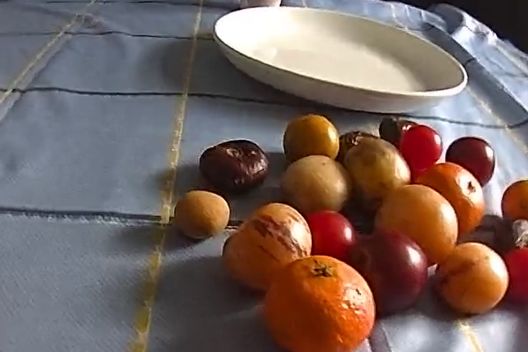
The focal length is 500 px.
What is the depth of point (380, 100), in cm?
38.8
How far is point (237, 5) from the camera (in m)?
0.682
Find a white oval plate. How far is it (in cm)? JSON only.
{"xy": [327, 57], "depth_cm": 51.9}
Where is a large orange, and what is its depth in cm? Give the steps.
Pixel: (318, 301)
Edge pixels: (270, 332), (367, 284)
Span in the image = √((367 - 270)² + (332 - 284)²) = 108 px
Physical span ≈ 4.4 cm
Distance from the camera = focal length × physical span / span in the image = 500 × 4.4 / 108 = 20.4 cm
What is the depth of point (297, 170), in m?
0.291
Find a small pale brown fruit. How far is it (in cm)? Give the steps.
Pixel: (199, 212)
Edge pixels: (175, 207), (226, 224)
Span in the image = √((226 - 175)² + (224 - 207)²) = 54 px
Physical span ≈ 2.9 cm
Distance from the camera = focal length × physical span / span in the image = 500 × 2.9 / 54 = 26.9 cm
